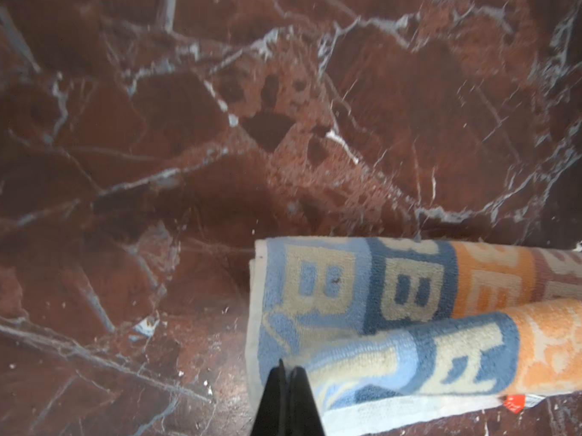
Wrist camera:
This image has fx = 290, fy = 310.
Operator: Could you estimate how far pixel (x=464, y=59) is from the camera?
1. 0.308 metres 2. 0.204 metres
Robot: 2
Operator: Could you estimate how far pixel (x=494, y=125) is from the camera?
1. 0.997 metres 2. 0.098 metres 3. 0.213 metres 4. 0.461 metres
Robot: 3
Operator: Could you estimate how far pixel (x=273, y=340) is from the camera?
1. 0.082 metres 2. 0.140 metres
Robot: 2
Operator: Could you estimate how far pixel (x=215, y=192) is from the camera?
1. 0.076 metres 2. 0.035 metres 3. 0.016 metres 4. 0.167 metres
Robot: 4
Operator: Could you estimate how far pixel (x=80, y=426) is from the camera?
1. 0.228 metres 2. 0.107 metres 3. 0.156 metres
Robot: 3
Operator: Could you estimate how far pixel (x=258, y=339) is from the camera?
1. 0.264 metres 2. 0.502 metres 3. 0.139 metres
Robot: 3
